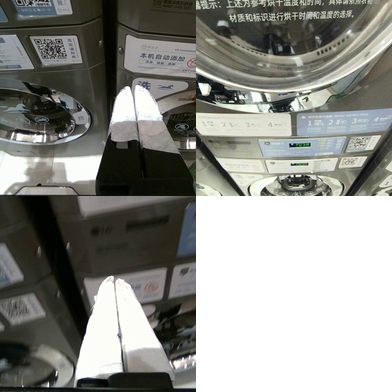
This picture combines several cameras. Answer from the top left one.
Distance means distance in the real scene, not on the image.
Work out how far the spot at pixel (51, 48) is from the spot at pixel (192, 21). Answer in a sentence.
Measured in 3D, the distance from the spot at pixel (51, 48) to the spot at pixel (192, 21) is 295 millimeters.
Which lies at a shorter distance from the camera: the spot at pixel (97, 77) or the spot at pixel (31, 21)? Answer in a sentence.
Comparing the spot at pixel (97, 77) and the spot at pixel (31, 21), the smaller distance from the camera belongs to the spot at pixel (31, 21).
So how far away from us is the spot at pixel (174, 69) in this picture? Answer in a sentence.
From where the picture was taken, the spot at pixel (174, 69) is about 407 millimeters away.
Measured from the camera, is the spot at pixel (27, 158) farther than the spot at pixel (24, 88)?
Yes
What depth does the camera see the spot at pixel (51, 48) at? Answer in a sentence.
The distance between the lens and the spot at pixel (51, 48) is 419 millimeters.
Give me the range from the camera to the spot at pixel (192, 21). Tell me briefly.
The spot at pixel (192, 21) sits 299 millimeters from the camera.
